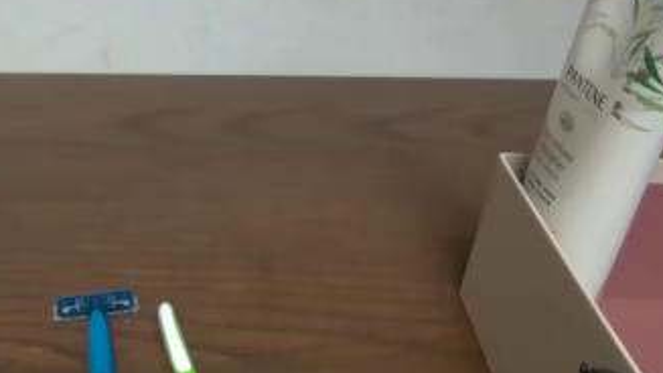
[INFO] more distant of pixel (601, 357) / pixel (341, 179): pixel (341, 179)
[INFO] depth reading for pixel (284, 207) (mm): 438
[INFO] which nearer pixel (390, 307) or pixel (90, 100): pixel (390, 307)
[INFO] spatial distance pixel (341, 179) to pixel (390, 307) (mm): 131
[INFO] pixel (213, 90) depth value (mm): 580
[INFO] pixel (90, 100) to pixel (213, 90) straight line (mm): 109
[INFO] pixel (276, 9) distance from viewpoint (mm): 586
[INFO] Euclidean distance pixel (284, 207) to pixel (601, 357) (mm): 232
